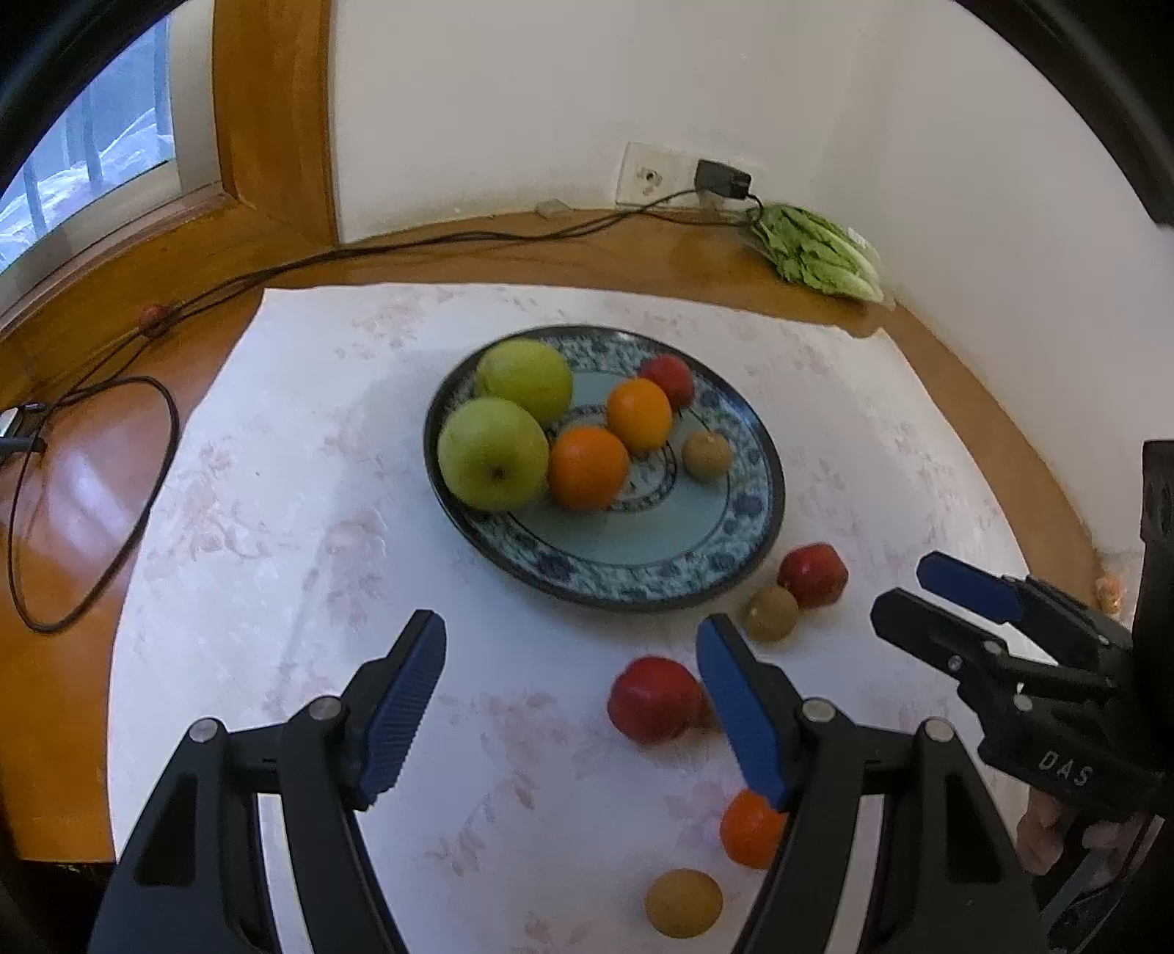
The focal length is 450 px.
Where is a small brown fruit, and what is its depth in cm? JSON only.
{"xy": [706, 455], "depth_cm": 20.6}
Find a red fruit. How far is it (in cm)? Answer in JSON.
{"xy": [813, 571], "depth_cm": 17.4}
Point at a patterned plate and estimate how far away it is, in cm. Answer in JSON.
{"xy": [674, 541], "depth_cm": 19.5}
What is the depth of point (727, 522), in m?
0.204
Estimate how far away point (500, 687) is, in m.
0.152
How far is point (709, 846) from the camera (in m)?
0.126
